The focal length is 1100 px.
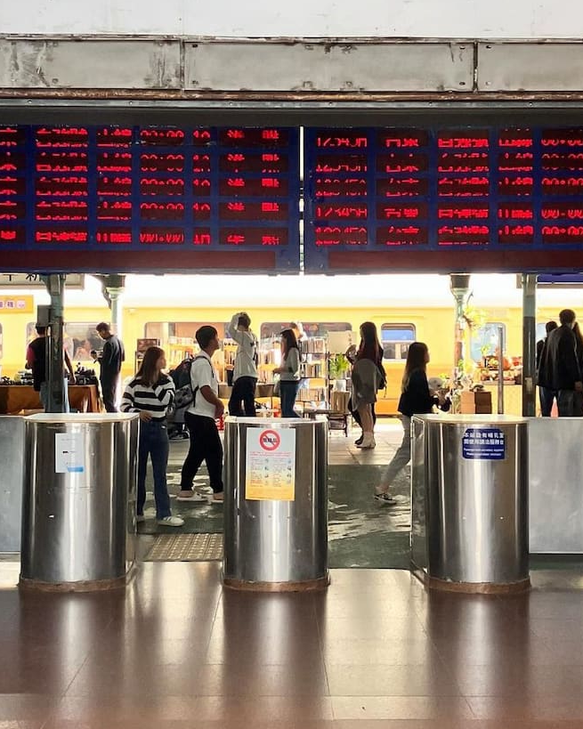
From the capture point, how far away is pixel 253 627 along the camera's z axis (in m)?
6.16

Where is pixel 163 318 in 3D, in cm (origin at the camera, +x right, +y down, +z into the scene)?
(-247, -89, 2104)

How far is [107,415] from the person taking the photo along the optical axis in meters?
7.54

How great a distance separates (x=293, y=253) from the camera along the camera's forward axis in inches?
291

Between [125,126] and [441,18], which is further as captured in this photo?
[125,126]

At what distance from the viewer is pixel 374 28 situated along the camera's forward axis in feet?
19.9

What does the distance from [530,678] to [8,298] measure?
17.8 metres

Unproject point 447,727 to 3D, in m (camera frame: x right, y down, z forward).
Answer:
(0.63, 1.47, 4.51)

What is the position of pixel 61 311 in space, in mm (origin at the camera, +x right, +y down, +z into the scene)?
(-2183, -499, 10357)

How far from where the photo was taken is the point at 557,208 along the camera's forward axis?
24.5ft

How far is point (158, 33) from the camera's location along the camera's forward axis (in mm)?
5985

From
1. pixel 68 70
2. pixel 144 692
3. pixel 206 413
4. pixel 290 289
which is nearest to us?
pixel 144 692

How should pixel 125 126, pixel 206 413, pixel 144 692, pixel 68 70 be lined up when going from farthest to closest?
pixel 206 413 → pixel 125 126 → pixel 68 70 → pixel 144 692

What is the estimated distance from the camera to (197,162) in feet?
24.2

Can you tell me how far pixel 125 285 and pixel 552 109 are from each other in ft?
44.3

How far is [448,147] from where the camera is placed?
7.47 metres

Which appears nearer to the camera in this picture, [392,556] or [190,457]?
[392,556]

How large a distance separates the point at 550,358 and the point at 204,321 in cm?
1068

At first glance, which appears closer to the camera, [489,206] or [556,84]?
[556,84]

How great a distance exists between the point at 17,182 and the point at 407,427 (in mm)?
4932

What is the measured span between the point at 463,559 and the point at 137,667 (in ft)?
8.31

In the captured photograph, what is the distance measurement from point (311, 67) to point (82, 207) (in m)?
2.10

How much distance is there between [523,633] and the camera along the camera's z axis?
6.11 metres
